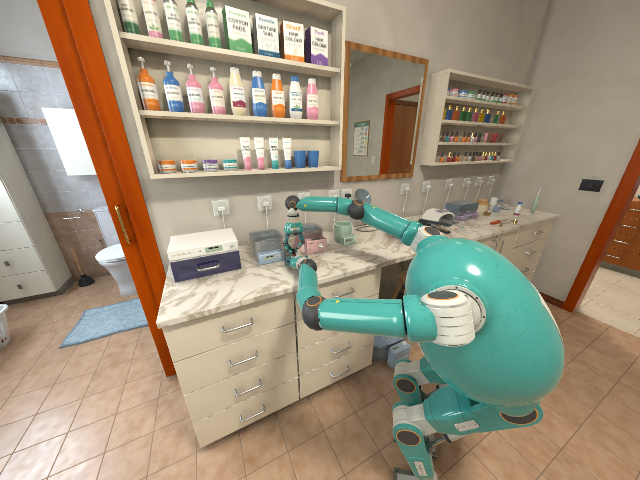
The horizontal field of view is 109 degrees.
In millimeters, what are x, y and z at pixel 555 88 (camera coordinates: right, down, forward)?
(1978, -1273, 1938)

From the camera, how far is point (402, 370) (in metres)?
1.027

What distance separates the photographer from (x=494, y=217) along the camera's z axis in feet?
6.337

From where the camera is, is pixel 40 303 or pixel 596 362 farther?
pixel 40 303

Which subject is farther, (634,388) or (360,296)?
(634,388)

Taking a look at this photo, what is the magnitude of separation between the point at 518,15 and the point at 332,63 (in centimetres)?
174.7

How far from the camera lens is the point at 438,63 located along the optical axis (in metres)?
1.598

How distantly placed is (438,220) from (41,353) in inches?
120.59

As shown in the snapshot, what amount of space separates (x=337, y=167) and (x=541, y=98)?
2119 mm

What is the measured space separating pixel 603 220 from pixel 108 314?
420.5 centimetres

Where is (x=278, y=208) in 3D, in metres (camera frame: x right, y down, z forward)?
(-0.255, -0.193, 1.416)

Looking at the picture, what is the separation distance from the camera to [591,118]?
5.880 feet

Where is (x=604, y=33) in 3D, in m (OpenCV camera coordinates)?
(2.062, -1.496, 1.672)

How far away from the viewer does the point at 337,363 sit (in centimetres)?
130.8

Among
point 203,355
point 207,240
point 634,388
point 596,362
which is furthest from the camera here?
point 596,362

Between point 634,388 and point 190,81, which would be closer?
point 190,81

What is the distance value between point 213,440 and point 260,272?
2.669 feet

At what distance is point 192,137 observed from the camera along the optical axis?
1.090m

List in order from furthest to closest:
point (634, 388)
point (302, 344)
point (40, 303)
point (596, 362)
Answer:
1. point (40, 303)
2. point (596, 362)
3. point (634, 388)
4. point (302, 344)

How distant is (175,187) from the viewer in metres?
1.141

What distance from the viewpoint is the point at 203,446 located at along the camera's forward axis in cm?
106.1

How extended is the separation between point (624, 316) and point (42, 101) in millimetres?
5509

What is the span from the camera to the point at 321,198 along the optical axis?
104.5 centimetres
